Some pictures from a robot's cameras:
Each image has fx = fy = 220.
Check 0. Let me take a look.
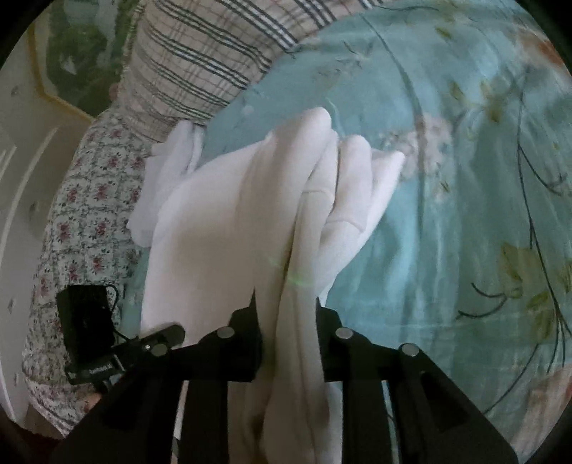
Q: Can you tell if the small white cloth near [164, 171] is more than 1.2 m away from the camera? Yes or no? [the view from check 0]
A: no
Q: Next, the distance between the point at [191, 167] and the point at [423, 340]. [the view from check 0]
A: 0.57 m
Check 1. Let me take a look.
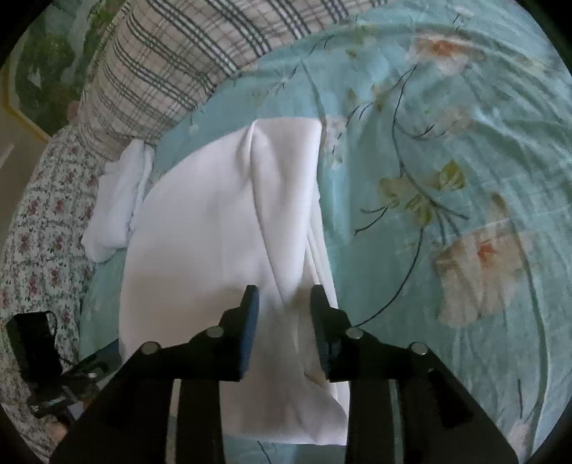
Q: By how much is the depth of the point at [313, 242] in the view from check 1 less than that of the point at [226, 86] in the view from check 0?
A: 0.23 m
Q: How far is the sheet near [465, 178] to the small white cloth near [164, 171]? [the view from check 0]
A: 0.58 m
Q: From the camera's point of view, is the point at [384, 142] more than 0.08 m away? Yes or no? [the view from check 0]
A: yes
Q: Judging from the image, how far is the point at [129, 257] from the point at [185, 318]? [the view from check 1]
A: 0.13 m
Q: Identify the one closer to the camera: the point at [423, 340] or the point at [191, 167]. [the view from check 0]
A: the point at [423, 340]
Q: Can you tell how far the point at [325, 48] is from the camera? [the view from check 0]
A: 0.22 m
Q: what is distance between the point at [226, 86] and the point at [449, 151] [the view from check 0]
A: 0.44 m
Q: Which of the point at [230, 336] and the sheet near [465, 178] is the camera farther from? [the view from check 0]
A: the sheet near [465, 178]
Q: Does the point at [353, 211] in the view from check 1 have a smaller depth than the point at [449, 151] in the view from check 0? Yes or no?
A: no
